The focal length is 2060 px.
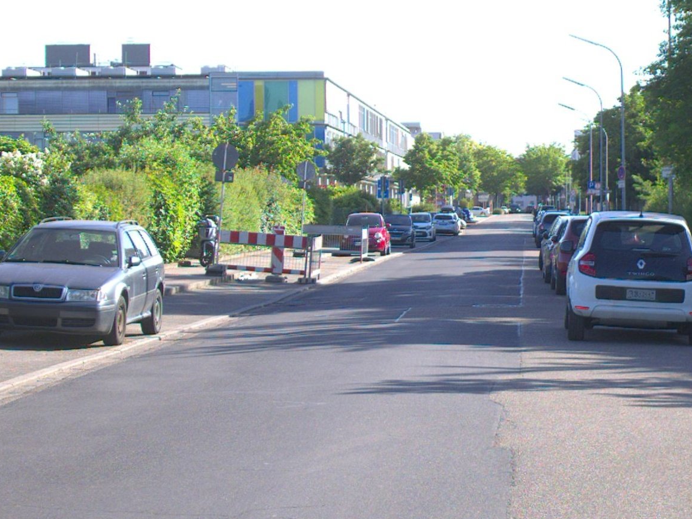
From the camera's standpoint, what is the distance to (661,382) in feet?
62.6

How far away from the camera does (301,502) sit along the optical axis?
10530 millimetres

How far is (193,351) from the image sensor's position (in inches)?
919

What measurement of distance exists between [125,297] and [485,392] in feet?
26.0

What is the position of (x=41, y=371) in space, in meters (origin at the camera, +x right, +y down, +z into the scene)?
(-2.96, 1.07, 20.02)

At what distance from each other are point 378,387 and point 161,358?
17.3ft

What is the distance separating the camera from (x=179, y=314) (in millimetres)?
31743

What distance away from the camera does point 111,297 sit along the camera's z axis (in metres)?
24.1

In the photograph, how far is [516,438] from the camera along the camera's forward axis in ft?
45.9

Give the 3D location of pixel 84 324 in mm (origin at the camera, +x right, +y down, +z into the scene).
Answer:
(-3059, 761, 24169)

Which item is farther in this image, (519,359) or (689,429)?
(519,359)

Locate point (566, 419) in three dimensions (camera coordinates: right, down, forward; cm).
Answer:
(164, 118, 1531)

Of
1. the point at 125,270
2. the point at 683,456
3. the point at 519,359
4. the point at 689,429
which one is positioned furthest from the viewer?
the point at 125,270

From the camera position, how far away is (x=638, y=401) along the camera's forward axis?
16.9 m

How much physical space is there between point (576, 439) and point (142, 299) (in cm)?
1204

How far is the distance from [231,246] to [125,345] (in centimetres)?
2654

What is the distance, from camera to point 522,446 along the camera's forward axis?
13.3m

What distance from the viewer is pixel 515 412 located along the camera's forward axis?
15.6m

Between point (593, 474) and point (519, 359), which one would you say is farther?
point (519, 359)

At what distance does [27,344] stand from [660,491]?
13596mm

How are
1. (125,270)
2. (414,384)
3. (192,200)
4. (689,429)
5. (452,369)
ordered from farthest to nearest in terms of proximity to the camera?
(192,200), (125,270), (452,369), (414,384), (689,429)

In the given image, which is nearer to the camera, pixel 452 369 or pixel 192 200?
pixel 452 369

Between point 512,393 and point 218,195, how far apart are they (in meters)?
39.9
